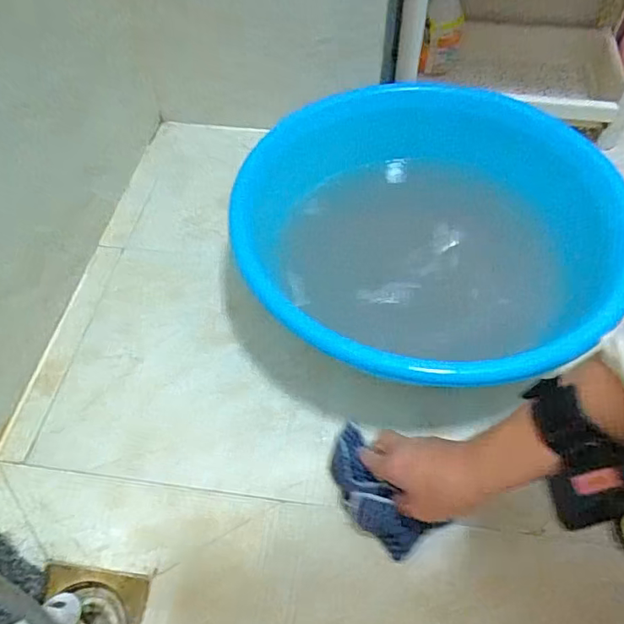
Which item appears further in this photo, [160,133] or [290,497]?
[160,133]

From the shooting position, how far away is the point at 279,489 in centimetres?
52.1

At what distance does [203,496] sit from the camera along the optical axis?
518 mm

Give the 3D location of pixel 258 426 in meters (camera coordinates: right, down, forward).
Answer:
(-0.057, 0.124, 0.561)

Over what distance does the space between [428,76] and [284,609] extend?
863 millimetres

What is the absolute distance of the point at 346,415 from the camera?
560 millimetres

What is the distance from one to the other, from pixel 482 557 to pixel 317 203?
433mm

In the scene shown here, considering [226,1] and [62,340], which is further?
[226,1]

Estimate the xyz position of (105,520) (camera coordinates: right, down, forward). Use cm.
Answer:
(-20.1, 20.3, 50.7)

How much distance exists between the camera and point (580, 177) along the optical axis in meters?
0.555

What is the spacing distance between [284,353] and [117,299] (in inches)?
8.79

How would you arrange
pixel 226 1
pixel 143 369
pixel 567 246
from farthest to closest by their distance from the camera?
pixel 226 1, pixel 143 369, pixel 567 246

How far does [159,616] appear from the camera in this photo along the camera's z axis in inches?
18.05

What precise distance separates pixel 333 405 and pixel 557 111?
0.564m

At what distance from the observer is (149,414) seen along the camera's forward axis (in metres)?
0.575

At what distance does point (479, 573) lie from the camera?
466mm

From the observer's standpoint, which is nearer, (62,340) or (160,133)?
(62,340)

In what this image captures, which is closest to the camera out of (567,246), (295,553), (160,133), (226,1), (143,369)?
(295,553)

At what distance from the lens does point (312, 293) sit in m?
0.581

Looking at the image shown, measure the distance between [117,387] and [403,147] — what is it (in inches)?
17.79

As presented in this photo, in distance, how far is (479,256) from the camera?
59.4 cm

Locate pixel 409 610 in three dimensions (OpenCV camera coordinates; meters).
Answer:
(0.085, 0.261, 0.450)

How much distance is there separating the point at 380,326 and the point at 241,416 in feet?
0.600
